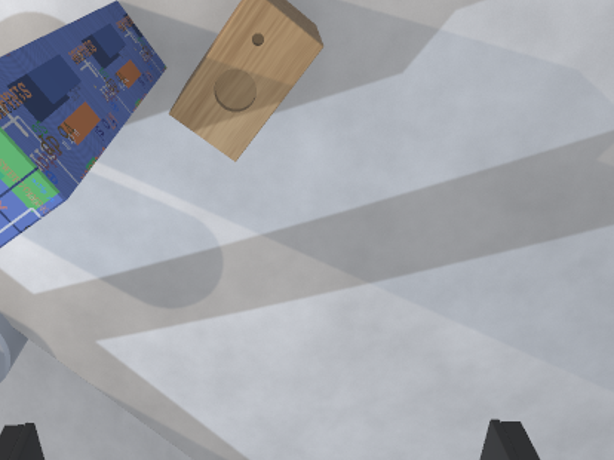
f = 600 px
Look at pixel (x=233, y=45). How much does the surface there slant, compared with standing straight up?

90°.

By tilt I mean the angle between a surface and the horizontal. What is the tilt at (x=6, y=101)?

90°.

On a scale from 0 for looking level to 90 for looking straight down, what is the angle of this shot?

64°.

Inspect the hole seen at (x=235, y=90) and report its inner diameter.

0.023 m.

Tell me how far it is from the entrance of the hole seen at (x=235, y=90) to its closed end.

0.006 m.

